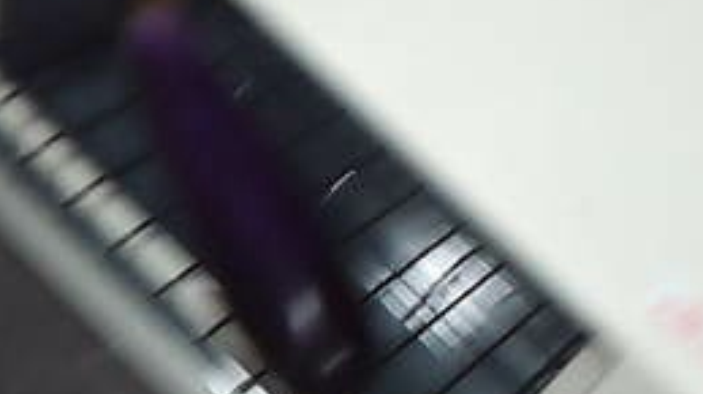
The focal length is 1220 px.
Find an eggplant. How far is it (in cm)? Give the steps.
Pixel: (267, 251)
Edge pixels: (128, 19), (352, 392)
Size in pixels = √((352 − 128)² + (392 − 19)²) = 435 px
True size ≈ 16.7 cm
Distance = focal length × true size / size in pixels = 1220 × 16.7 / 435 = 46.8 cm
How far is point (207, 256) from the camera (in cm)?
45.5
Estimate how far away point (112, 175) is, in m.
0.47
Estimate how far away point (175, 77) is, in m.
0.46
